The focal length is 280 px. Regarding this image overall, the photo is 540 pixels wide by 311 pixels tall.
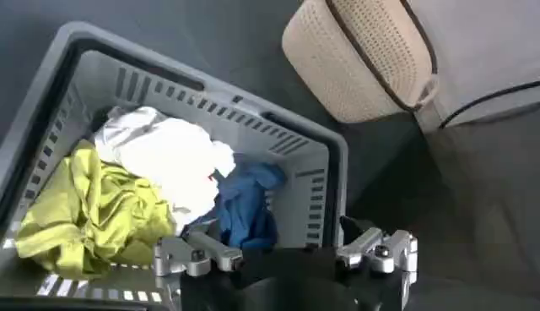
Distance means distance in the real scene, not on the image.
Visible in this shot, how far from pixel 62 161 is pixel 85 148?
3.1 cm

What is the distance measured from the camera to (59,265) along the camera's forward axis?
0.305 m

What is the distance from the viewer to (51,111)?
315 millimetres

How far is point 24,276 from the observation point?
1.006ft

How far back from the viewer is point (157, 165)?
0.400m

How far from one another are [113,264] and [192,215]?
124 millimetres

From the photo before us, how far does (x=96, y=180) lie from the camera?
14.07 inches

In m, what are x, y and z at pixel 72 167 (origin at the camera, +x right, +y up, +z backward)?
(-0.249, -0.015, -0.350)

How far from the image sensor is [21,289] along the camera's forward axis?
300mm

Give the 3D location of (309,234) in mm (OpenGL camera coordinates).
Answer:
(70, -135, -477)

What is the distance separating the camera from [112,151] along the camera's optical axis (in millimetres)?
384

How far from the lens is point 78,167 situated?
35.0 centimetres

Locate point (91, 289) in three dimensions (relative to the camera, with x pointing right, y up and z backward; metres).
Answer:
(-0.214, -0.161, -0.334)

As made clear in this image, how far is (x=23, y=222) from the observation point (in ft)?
0.983
